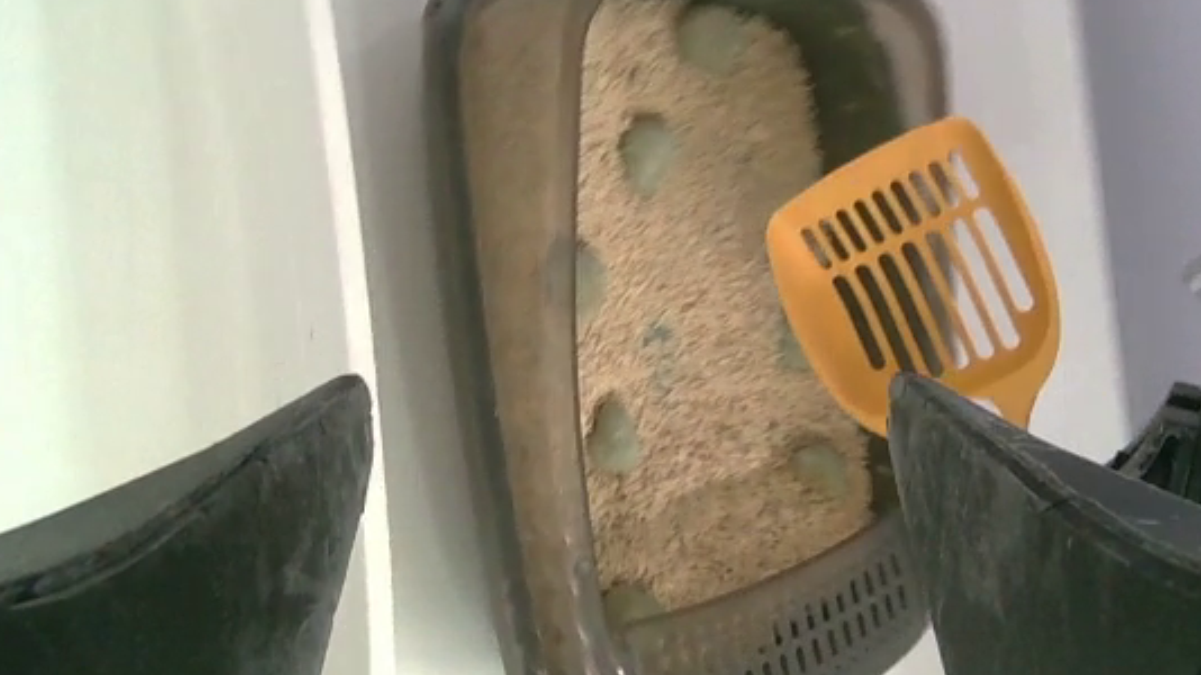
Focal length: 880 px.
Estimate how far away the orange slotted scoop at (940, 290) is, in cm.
34.4
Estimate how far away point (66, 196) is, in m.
0.296
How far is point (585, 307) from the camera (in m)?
0.387
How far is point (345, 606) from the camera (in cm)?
28.9
